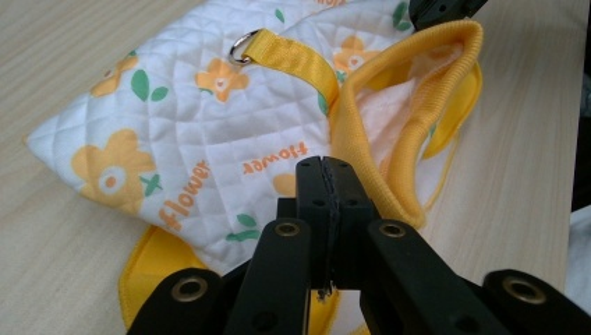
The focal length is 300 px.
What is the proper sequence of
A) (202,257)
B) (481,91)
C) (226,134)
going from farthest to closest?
(481,91), (226,134), (202,257)

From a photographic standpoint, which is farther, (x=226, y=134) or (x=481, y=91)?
(x=481, y=91)

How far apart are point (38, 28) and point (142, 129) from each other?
126 mm

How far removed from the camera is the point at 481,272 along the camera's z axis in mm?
153

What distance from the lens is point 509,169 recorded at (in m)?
0.187

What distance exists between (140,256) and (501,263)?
17.7 cm

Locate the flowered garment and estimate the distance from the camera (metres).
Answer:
(211, 133), 0.130 metres

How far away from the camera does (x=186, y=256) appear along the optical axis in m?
0.121

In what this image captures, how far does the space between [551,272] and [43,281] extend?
9.53 inches

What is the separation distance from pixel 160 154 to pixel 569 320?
0.418 feet

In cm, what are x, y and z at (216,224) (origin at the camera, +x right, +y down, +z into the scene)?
(-2.8, 2.0, 10.8)

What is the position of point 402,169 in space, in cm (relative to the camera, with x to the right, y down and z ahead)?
(3.6, 0.1, 10.1)

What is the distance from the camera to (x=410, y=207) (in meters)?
0.096

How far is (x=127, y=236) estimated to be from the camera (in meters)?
0.136

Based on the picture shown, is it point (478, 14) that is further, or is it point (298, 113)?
point (478, 14)

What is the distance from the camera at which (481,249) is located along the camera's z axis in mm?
159

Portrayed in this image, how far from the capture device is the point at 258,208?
0.111m

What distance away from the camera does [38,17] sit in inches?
7.20
